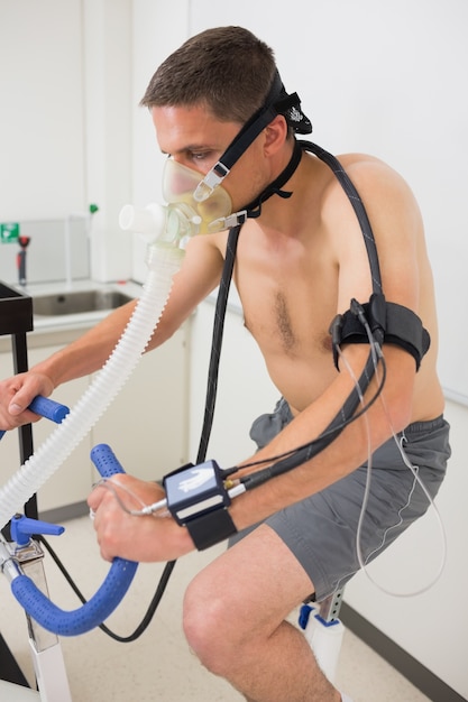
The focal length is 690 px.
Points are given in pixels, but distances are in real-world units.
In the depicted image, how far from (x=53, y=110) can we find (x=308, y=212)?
1.82m

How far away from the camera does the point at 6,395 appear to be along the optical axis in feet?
4.10

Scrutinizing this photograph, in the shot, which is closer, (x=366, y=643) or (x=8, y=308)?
(x=8, y=308)

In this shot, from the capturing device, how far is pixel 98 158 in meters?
2.87

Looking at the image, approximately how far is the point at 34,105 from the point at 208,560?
1902 millimetres

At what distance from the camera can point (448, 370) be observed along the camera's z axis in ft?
5.79

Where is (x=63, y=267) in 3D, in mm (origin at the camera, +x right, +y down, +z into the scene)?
(-738, -361, 2971)

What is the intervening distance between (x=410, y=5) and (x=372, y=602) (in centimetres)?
168

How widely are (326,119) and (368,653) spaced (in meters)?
1.61

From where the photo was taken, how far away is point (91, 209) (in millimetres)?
2871

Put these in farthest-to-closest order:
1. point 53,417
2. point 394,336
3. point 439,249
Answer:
1. point 439,249
2. point 53,417
3. point 394,336

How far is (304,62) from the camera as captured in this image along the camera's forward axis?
6.57ft

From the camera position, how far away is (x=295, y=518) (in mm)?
1360

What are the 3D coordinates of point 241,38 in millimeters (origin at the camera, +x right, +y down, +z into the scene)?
(14, -550, 1210)

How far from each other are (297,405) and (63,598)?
3.93 ft

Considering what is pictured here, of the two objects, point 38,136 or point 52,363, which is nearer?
point 52,363

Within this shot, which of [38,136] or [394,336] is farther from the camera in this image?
[38,136]

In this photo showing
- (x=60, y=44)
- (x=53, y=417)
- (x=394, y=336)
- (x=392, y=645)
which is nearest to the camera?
(x=394, y=336)

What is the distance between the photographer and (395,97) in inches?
68.4

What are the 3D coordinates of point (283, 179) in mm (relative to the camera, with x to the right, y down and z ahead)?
(94, -326, 1310)

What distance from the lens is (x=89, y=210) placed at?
115 inches

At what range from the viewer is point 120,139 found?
285 cm

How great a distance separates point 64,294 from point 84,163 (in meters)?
0.58
